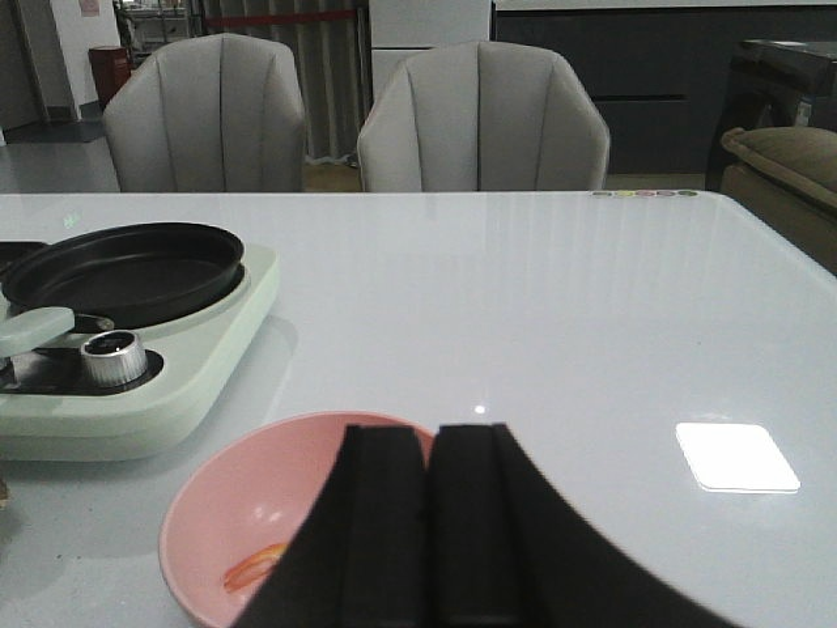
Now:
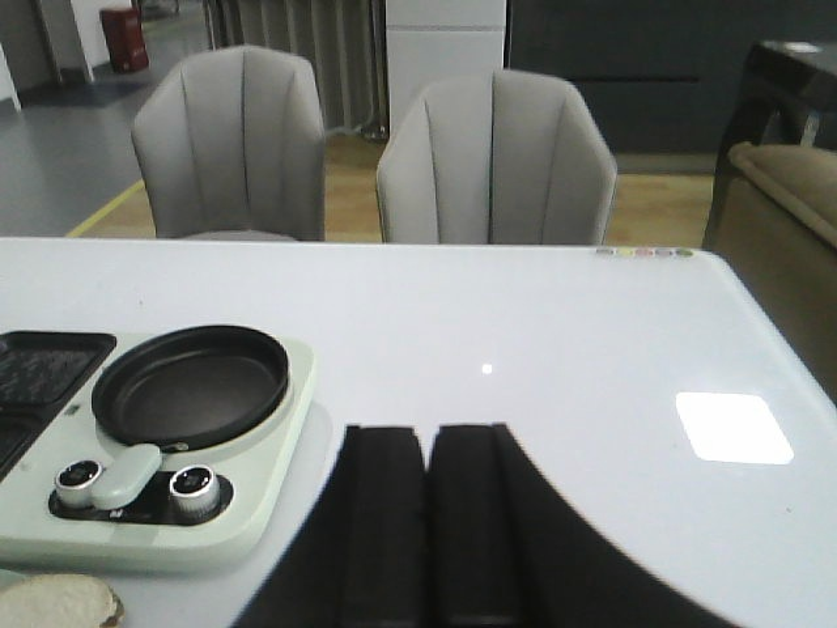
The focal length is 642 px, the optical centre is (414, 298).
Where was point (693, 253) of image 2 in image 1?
[698, 193]
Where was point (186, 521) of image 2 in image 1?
[99, 391]
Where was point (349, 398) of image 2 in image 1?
[318, 312]
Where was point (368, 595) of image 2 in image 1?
on the gripper
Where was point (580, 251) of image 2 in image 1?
[575, 194]
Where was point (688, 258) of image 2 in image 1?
[693, 197]
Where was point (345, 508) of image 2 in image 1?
on the gripper
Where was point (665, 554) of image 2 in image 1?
[697, 441]
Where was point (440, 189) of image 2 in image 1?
[425, 164]
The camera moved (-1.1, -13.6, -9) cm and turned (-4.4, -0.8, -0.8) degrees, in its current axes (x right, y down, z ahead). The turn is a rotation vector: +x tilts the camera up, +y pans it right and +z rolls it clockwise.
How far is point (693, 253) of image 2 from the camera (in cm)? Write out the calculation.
Match in image 1: (698, 193)
Lens distortion: small
With the camera's turn undone = (698, 193) rotated by (4.4, 0.8, 0.8) degrees = (715, 145)
Disparity in y = 145 - 253 = -108 px
Pixels from centre = 145 - 298 = -153 px
Depth = (focal length * move down - pixels from centre * move ahead) / disparity = (642 * (-13.6) - (-153) * (-9)) / (-108) = (-8731.2 - 1377) / (-108) = -10108.2 / (-108) = 93.6 cm
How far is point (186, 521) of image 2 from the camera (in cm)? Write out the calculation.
Match in image 1: (99, 391)
Lens distortion: small
With the camera's turn undone = (99, 391) rotated by (4.4, 0.8, 0.8) degrees = (112, 336)
Disparity in y = 336 - 521 = -185 px
Pixels from centre = 336 - 298 = 38 px
Depth = (focal length * move down - pixels from centre * move ahead) / disparity = (642 * (-13.6) - 38 * (-9)) / (-185) = (-8731.2 - (-342)) / (-185) = -8389.2 / (-185) = 45.3 cm
